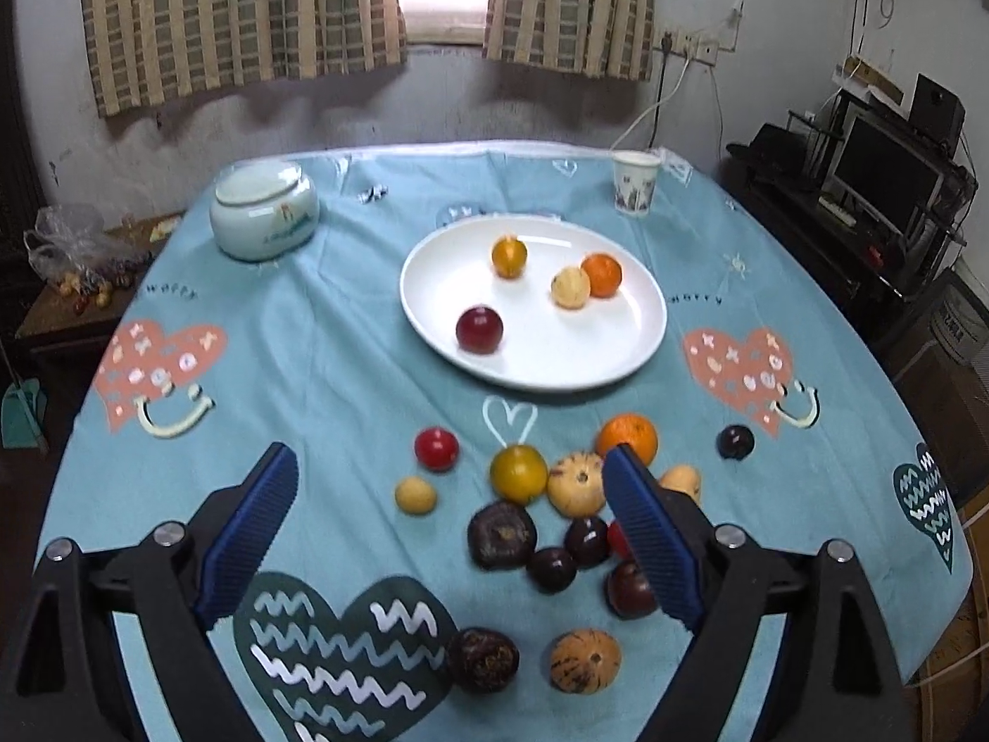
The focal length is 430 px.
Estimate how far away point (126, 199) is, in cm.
104.2
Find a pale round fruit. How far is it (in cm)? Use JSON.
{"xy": [570, 287], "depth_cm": 39.1}
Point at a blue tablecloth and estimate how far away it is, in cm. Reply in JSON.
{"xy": [336, 389], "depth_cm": 33.6}
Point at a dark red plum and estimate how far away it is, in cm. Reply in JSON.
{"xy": [479, 329], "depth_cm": 34.5}
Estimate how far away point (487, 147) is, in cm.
68.5
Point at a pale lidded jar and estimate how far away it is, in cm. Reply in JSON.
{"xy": [264, 210], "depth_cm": 42.5}
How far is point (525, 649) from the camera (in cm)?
20.1
